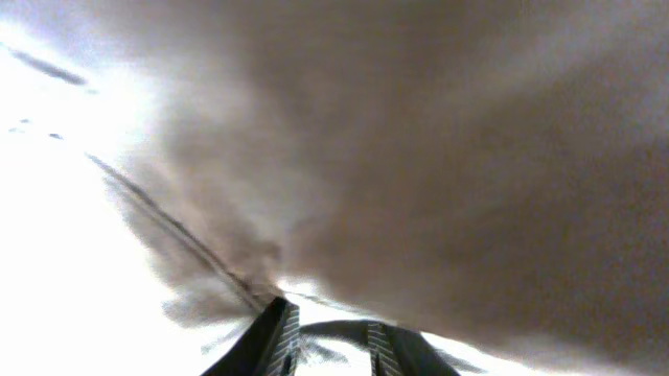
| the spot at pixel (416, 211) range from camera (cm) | 8 |
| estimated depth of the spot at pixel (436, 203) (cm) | 8 |
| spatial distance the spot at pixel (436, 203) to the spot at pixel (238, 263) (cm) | 6 |
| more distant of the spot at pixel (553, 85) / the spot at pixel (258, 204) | spot at pixel (258, 204) |
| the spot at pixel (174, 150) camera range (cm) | 8 |
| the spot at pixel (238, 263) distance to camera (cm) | 10 |
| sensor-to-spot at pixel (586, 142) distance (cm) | 7 |
